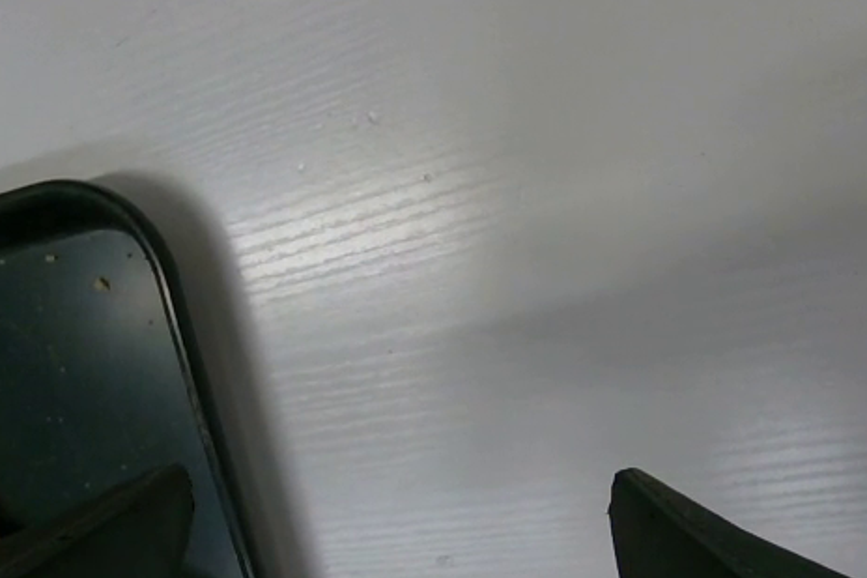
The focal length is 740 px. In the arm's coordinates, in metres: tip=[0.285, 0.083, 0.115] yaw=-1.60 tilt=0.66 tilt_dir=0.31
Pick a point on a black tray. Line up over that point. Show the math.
Black tray: pixel (4, 356)
Where the gripper would land: (485, 374)
Error right in the image: about -0.187 m
Error up in the image: about -0.002 m
Image right, in the arm's axes = (cos(yaw), sin(yaw)) = (cos(-1.60), sin(-1.60)) = (-0.029, -1.000)
Image up, in the arm's axes = (-sin(yaw), cos(yaw)) = (1.000, -0.029)
Move = error right * image right + error up * image up = -0.187 * (-0.029, -1.000) + (-0.002) * (1.000, -0.029) = (0.003, 0.187) m
New position = tip + move = (0.285, 0.083) + (0.003, 0.187) = (0.288, 0.270) m
Distance to move = sqrt(0.003^2 + 0.187^2) = 0.187 m
Lined up already (within 0.02 m)? 0.187 >= 0.02, so no
